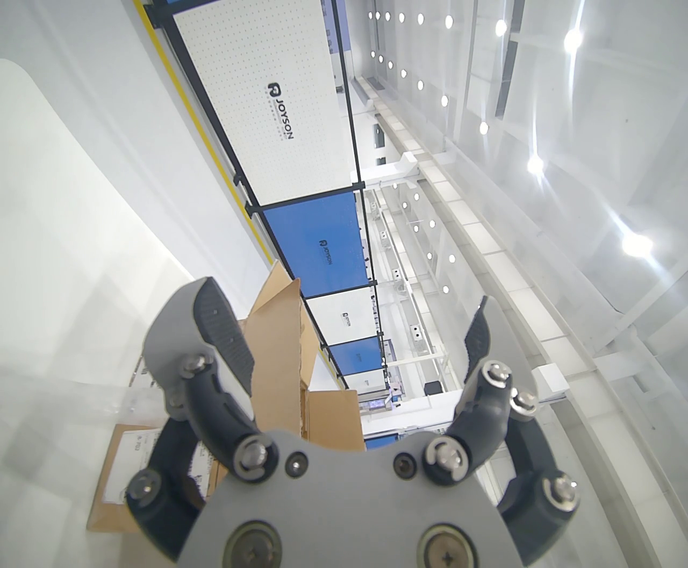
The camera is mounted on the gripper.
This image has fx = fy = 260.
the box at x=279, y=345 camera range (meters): 0.28
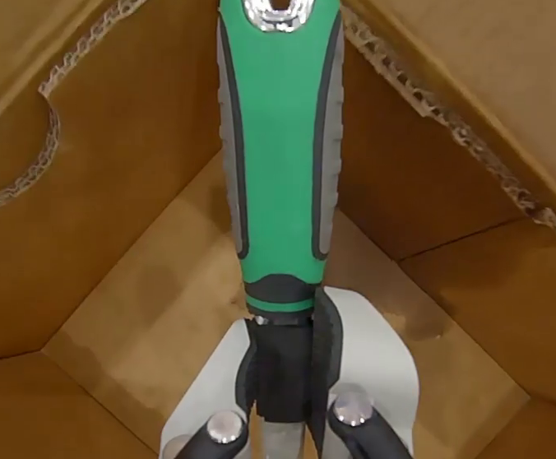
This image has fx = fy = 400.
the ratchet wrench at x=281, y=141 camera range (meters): 0.09
